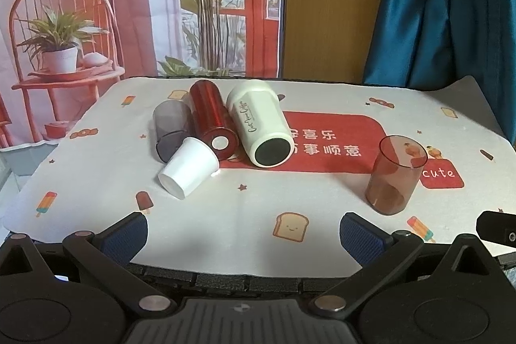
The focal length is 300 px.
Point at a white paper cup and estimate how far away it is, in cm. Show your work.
Position in the image: (193, 164)
Edge pixels: (166, 189), (208, 147)
Size in the image = √((208 − 166)² + (189 − 147)²) = 59 px
Physical size ≈ 8.3 cm
Distance = focal length × physical size / size in the image = 300 × 8.3 / 59 = 42.2 cm
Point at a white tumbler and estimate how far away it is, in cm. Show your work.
Position in the image: (264, 132)
Edge pixels: (238, 133), (283, 114)
Size in the image = √((283 − 238)² + (133 − 114)²) = 49 px
Physical size ≈ 7.5 cm
Distance = focal length × physical size / size in the image = 300 × 7.5 / 49 = 45.9 cm
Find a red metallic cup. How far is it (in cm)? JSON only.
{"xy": [215, 128], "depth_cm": 44.3}
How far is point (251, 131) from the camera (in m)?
0.432
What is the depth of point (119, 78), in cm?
89.8
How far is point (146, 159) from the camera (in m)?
0.470
